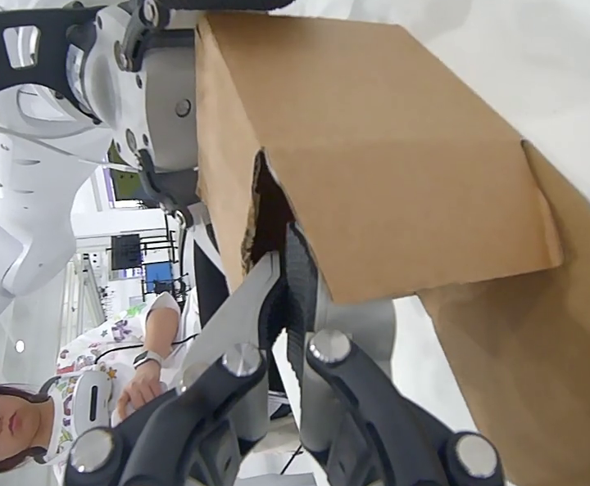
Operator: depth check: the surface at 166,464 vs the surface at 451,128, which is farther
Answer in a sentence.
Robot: The more distant is the surface at 451,128.
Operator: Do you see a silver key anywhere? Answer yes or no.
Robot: No.
